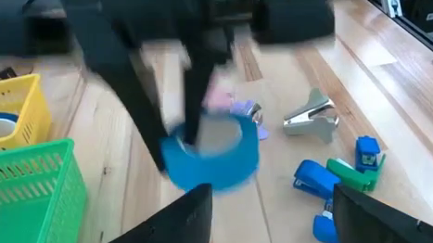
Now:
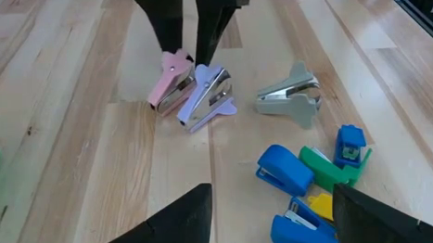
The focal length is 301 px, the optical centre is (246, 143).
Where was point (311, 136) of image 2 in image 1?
[334, 149]
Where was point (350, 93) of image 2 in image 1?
[362, 107]
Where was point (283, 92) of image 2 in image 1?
[305, 115]
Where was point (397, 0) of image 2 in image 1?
[392, 17]
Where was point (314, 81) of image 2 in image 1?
[330, 102]
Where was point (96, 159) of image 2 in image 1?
[163, 188]
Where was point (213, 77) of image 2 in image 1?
[246, 108]
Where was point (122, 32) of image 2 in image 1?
[160, 79]
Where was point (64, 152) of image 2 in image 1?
[136, 185]
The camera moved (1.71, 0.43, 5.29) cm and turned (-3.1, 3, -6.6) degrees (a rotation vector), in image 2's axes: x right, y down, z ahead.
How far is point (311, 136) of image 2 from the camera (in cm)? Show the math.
Same point in image 1: (334, 149)
Lens distortion: small
With the camera's turn undone = (334, 149) rotated by (3.1, -3, 6.6) degrees = (317, 142)
Parallax in x = 317 - 311 = 6 px, too small to triangulate
Estimated depth ≈ 24.7 cm
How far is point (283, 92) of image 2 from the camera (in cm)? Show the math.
Same point in image 1: (305, 115)
Lens distortion: small
With the camera's turn undone = (305, 115) rotated by (3.1, -3, 6.6) degrees = (293, 105)
Parallax in y = 105 - 92 = 13 px
Pixels from centre = 105 - 143 = -38 px
Depth = (focal length * move down - pixels from centre * move ahead) / parallax = (301 * 0.43 - (-38) * 5.29) / 13 = (129.43 - (-201.02)) / 13 = 330.45 / 13 = 25.4 cm
